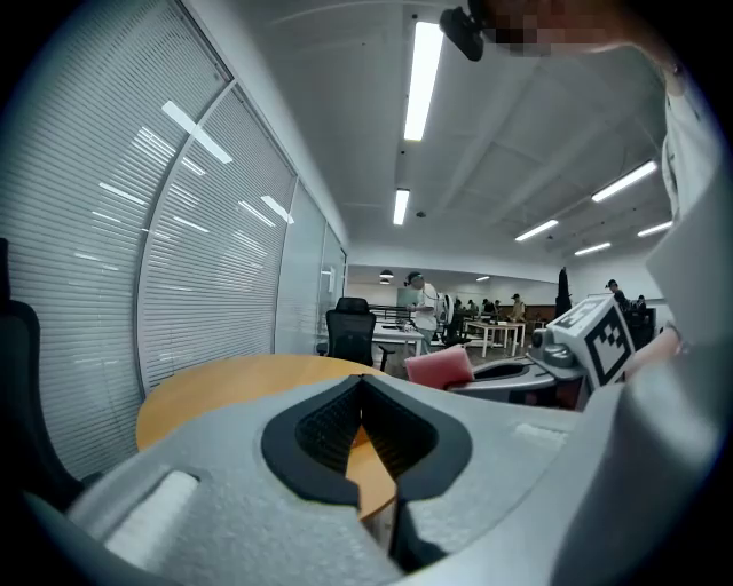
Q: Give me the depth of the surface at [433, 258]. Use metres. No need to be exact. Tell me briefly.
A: Around 4.7 m.
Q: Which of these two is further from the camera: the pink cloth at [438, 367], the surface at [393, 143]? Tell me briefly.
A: Looks like the surface at [393, 143].
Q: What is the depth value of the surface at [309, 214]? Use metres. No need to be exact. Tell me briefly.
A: Roughly 2.1 m.
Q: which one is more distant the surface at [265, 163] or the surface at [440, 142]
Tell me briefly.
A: The surface at [440, 142], by depth.
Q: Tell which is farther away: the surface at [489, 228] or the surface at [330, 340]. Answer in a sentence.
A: That would be the surface at [489, 228].
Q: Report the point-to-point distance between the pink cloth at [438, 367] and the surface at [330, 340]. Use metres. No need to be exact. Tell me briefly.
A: Somewhere around 1.7 m.
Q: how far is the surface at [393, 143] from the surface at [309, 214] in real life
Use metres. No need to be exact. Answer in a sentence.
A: My estimate is 1.9 m.
